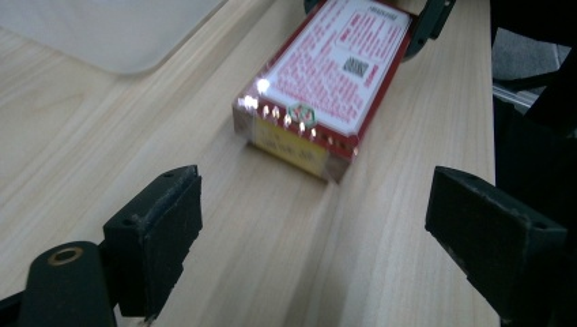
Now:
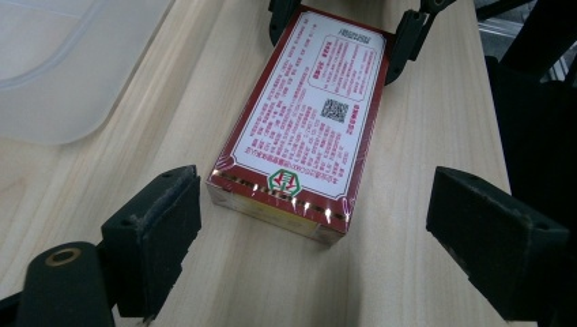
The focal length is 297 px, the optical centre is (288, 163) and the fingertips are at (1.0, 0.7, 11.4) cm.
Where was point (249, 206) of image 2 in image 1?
[268, 133]
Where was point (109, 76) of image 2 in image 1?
[169, 31]
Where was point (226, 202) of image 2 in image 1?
[247, 130]
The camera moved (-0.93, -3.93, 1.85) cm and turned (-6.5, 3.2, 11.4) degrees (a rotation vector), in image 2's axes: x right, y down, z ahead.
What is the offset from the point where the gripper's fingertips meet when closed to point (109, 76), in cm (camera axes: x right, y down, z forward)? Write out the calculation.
In image 1: (169, 31)
Lens distortion: small
With the camera's turn undone = (169, 31) rotated by (6.5, -3.2, -11.4) degrees = (112, 15)
Parallax in y = 15 - 76 = -61 px
Pixels from centre = 15 - 163 = -148 px
Depth = (focal length * move down - pixels from centre * move ahead) / parallax = (297 * (-3.93) - (-148) * 1.85) / (-61) = (-1167.21 - (-273.8)) / (-61) = -893.41 / (-61) = 14.6 cm
Right of the camera = (x - centre x) * depth / focal length = (109 - 288) * 14.6 / 297 = -8.8 cm
Down from the camera = (y - centre y) * depth / focal length = (76 - 163) * 14.6 / 297 = -4.3 cm
Offset = (right, down, depth) - fingertips = (-8.8, -4.3, 14.6) - (1.0, 0.7, 11.4) = (-9.8, -5.0, 3.2) cm
If I closed now, would that point be between the fingertips? no
